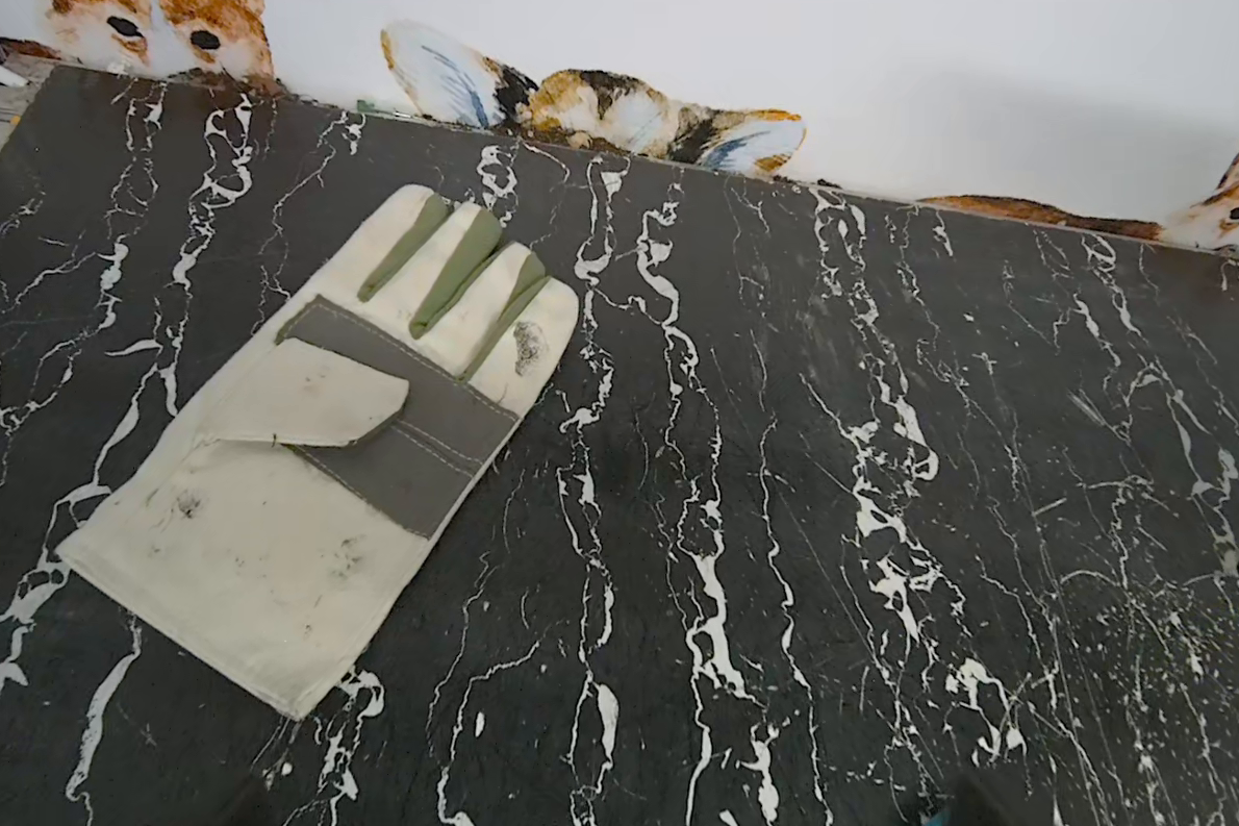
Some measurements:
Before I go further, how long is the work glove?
About 24 cm.
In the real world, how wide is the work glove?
About 13 cm.
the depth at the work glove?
About 30 cm.
